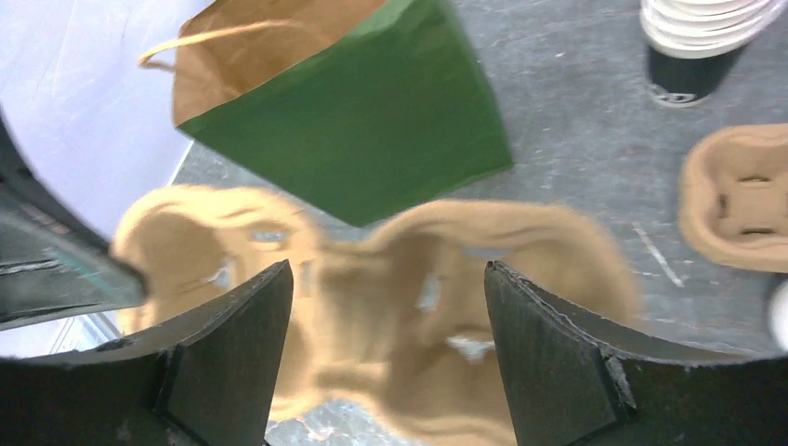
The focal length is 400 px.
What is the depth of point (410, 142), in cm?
36.9
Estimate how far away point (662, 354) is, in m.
0.064
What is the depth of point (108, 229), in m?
0.747
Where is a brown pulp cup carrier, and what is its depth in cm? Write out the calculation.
Location: (734, 176)
Opposite edges: (733, 126), (733, 266)
Apparent span = 266 - 126 = 140 px
True span ≈ 10.9 cm
Distance from the camera = focal length × true span / apparent span = 400 × 10.9 / 140 = 31.1 cm
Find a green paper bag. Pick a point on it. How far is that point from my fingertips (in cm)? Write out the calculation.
Where the fingertips would meet: at (387, 269), depth ≈ 15.0 cm
Green paper bag: at (332, 90), depth ≈ 28.3 cm
Forward = object depth - fingertip depth = 28.3 - 15.0 = 13.3 cm
Right of the fingertips ≈ -4.1 cm
Down from the fingertips ≈ -11.1 cm
Straight-line distance = √(forward² + right² + down²) = √(13.3² + (-4.1)² + (-11.1)²) = 17.8 cm
